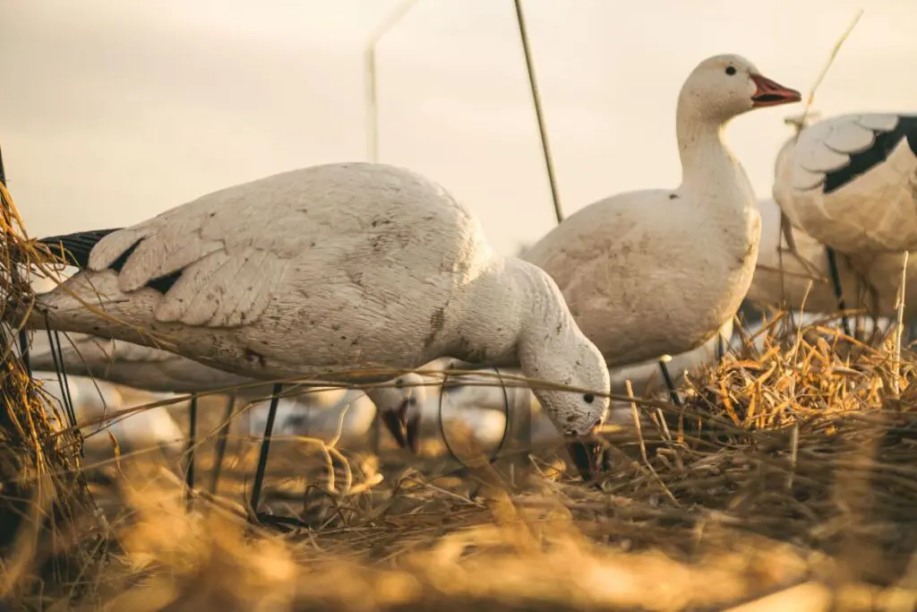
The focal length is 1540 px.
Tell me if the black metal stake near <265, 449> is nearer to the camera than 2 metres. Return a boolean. True
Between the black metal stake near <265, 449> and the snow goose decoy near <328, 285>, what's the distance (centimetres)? 21.6 centimetres
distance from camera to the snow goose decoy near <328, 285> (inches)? 59.6 inches
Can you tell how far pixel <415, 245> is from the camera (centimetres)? 153.4 centimetres
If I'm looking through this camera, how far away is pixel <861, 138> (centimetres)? 220.2 centimetres
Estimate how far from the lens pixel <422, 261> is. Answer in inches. 60.4 inches
